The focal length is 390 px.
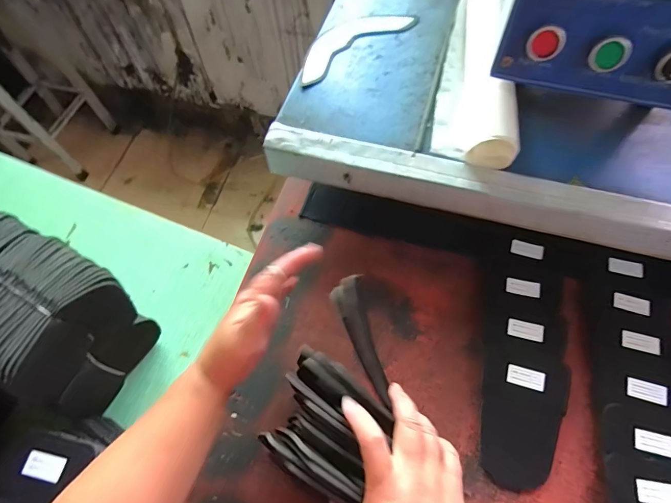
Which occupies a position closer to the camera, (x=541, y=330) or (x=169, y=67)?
(x=541, y=330)

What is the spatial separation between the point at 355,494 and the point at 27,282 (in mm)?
405

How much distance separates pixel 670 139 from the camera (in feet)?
1.473

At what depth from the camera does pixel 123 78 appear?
63.81 inches

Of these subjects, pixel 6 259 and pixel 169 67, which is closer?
pixel 6 259

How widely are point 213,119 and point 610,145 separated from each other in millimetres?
1527

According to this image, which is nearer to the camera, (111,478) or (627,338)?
(111,478)

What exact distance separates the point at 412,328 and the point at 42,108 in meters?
1.883

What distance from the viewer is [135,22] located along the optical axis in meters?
1.352

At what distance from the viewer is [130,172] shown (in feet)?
5.358

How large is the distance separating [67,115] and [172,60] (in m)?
0.476

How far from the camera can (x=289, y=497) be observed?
409 millimetres

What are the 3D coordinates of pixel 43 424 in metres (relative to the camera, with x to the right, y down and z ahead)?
(-0.329, 0.195, 0.432)

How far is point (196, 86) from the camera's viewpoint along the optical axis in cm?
157.2

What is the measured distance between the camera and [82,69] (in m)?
1.596

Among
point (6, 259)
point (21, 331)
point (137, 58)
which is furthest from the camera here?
point (137, 58)

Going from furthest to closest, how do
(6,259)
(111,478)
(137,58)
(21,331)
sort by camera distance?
(137,58)
(6,259)
(21,331)
(111,478)

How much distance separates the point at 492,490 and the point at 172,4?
152.2 cm

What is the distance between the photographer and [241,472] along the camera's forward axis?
1.378ft

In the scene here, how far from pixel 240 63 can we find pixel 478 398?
4.572 ft

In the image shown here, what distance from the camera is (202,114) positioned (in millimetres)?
1650

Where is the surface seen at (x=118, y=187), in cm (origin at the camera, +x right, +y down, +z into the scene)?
(-91.0, -26.4, 164.0)

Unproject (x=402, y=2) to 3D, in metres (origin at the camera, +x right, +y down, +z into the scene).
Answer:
(0.099, -0.365, 0.584)
